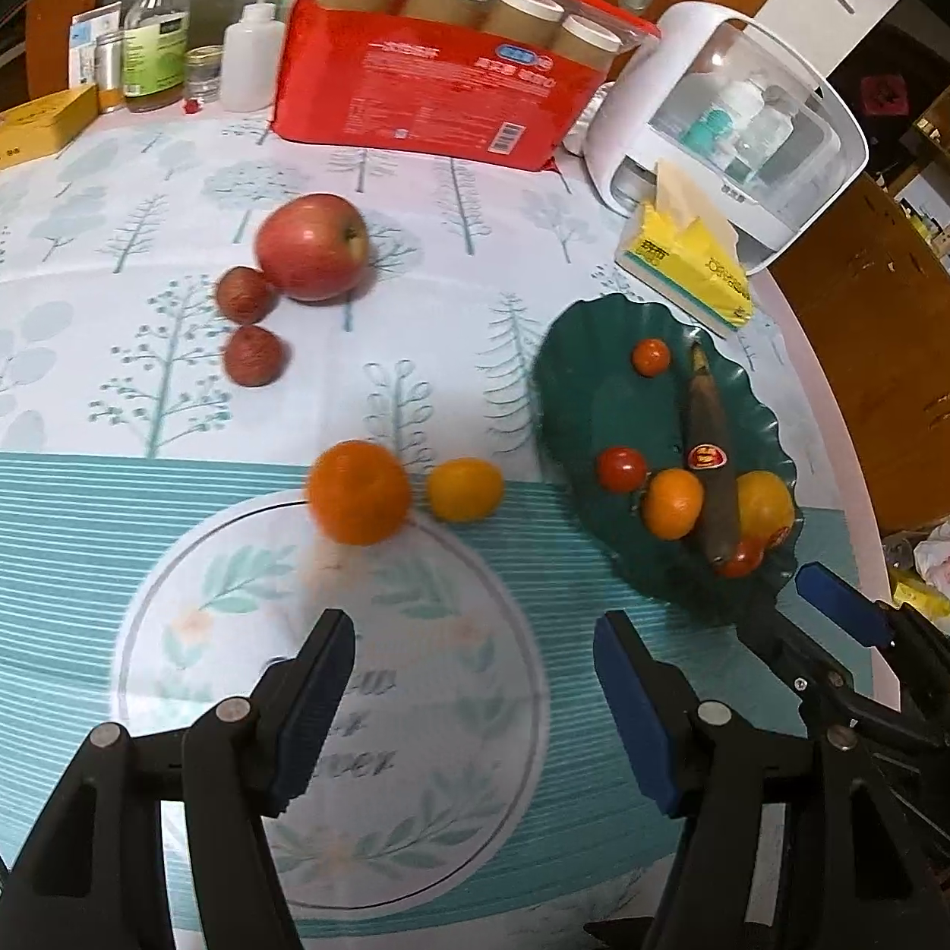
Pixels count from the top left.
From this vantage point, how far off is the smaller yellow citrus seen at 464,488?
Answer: Around 0.209 metres.
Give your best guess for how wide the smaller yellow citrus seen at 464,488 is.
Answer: Around 0.035 metres, I'd say.
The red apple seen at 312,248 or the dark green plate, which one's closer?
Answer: The red apple is closer.
